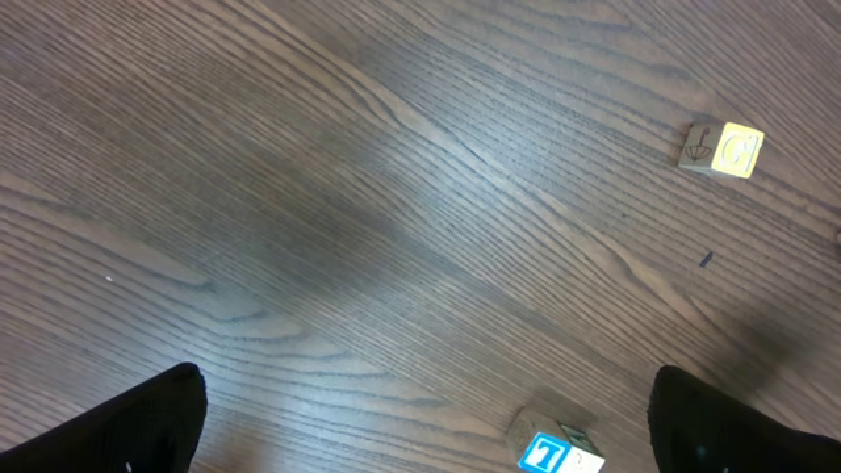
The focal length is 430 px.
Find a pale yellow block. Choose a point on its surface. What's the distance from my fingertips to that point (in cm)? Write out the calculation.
Where the fingertips would meet: at (418, 389), depth ≈ 9.5 cm
Pale yellow block: at (723, 149), depth ≈ 26.7 cm
Forward = object depth - fingertip depth = 26.7 - 9.5 = 17.2 cm
Right of the fingertips ≈ 19.1 cm
Down from the fingertips ≈ -9.0 cm
Distance = √(forward² + right² + down²) = √(17.2² + 19.1² + (-9.0)²) = 27.2 cm
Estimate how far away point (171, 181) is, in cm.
25.8
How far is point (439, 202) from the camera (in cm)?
28.2
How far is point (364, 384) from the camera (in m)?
0.301
